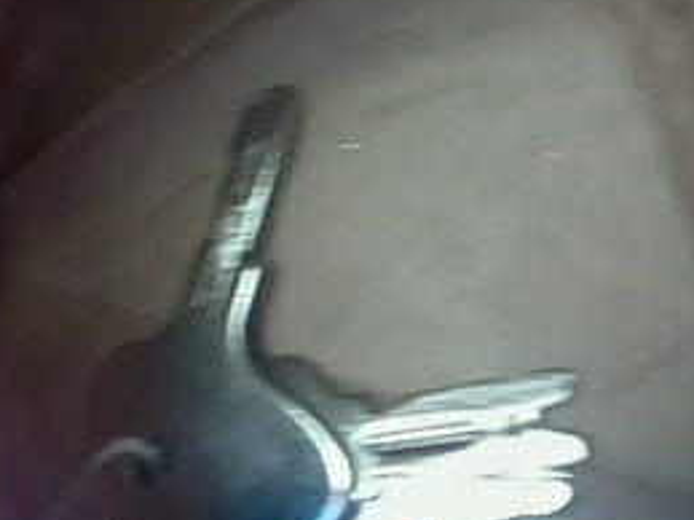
Pixel (x=665, y=312) sits 89 mm from the camera.
The estimated depth of pixel (x=293, y=164) from the camera is 101 mm.
Seen from the camera, pixel (x=33, y=357) lies at a depth of 111 mm.
The estimated distance from pixel (x=162, y=430) to pixel (x=539, y=33) is 60 mm.
The range from the camera to pixel (x=162, y=430) is 104 mm.
The scene depth at pixel (x=593, y=9) is 92 mm.
